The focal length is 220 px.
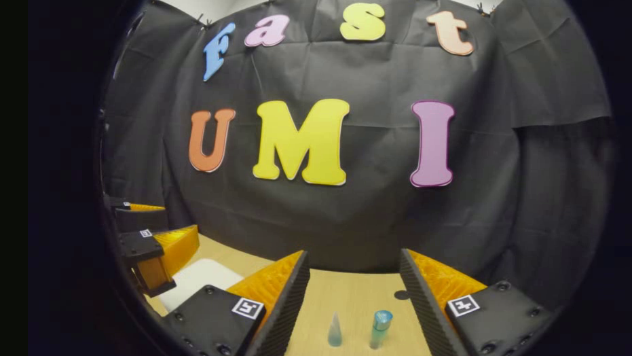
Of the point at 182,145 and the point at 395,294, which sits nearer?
the point at 395,294

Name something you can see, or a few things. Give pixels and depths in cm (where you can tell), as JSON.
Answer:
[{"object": "teal tube", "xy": [380, 328], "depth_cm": 34.4}, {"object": "black cloth wall", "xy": [354, 221], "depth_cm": 73.3}, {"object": "small cone-shaped bottle", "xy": [335, 331]}]

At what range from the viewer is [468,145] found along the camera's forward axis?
62.0 cm

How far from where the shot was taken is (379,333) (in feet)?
1.146

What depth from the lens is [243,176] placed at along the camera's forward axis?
32.97 inches

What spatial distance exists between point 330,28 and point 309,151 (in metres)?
0.568

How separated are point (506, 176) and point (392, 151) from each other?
1.503 ft

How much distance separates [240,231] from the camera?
88.2cm

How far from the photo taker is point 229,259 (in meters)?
0.822

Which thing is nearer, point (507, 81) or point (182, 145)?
point (507, 81)

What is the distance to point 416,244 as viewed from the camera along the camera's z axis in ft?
2.266

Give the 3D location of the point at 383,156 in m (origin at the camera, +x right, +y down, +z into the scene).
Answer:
(0.213, -0.079, 0.684)

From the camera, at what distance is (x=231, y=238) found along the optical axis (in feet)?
2.995

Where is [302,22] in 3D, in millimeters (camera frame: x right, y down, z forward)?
(-90, -734, 725)

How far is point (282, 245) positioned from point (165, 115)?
1026mm

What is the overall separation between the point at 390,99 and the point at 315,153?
326 millimetres

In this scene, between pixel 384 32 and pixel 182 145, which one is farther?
pixel 182 145

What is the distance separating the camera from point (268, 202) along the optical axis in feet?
2.665
